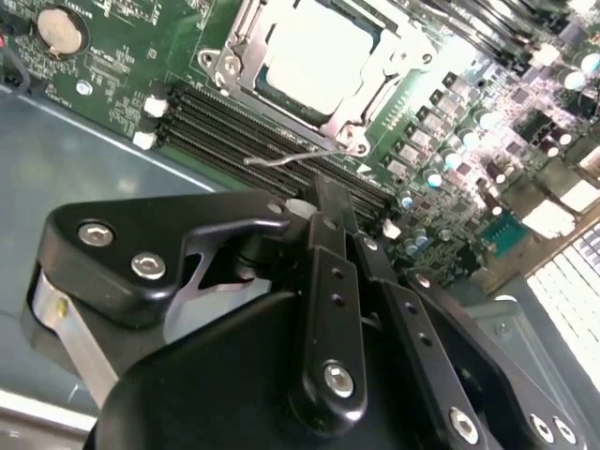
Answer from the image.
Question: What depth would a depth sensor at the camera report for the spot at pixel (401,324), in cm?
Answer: 8.4 centimetres from the camera.

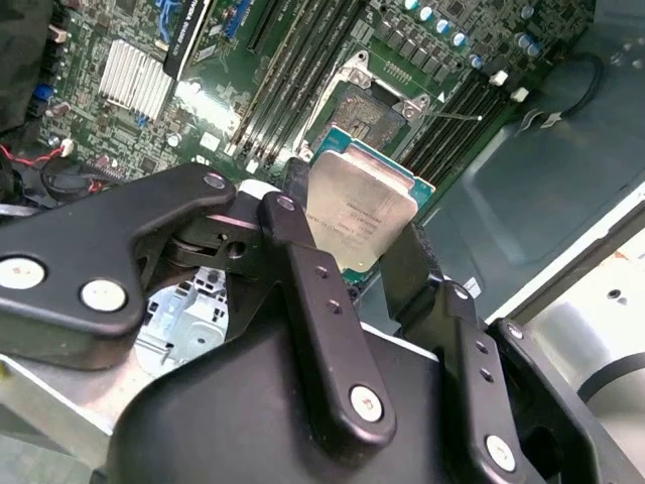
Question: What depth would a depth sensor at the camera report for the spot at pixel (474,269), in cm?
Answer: 25.8 centimetres from the camera.

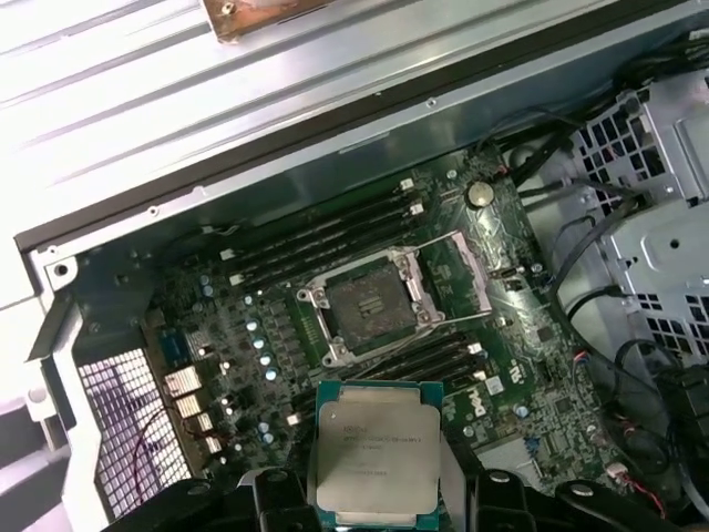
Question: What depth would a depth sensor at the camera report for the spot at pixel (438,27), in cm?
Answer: 37.3 centimetres from the camera.

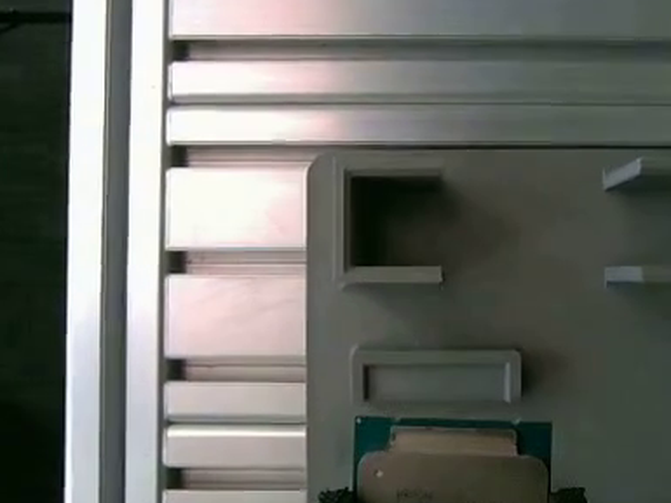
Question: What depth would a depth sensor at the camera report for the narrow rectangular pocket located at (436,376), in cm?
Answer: 23.5 centimetres from the camera.

